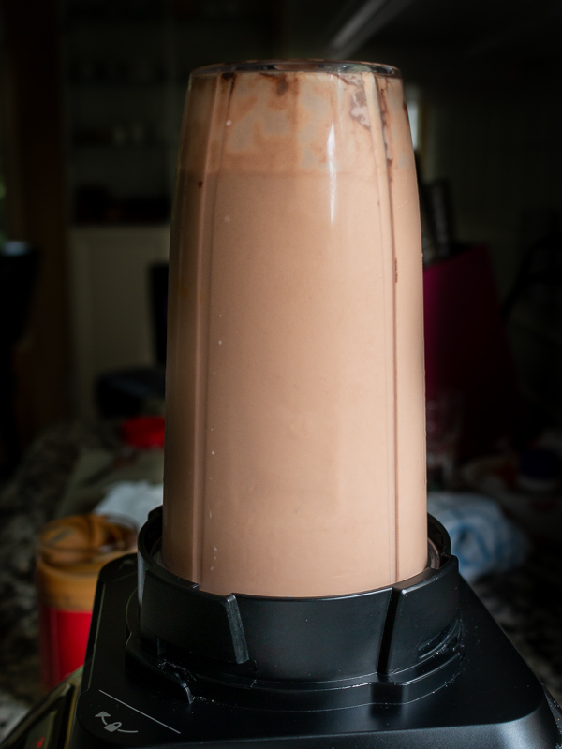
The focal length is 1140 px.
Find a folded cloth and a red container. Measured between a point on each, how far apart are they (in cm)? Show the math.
Folded cloth: at (479, 533), depth ≈ 98.0 cm
Red container: at (73, 586), depth ≈ 76.2 cm
Difference in the image plane ≈ 30.8 cm
Depth difference = 98.0 − 76.2 = 21.8 cm
Distance = √(difference in the image plane² + depth difference²) = √(30.8² + 21.8²) = 37.7 cm
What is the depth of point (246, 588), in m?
0.595
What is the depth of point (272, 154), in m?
0.572
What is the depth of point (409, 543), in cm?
61.0
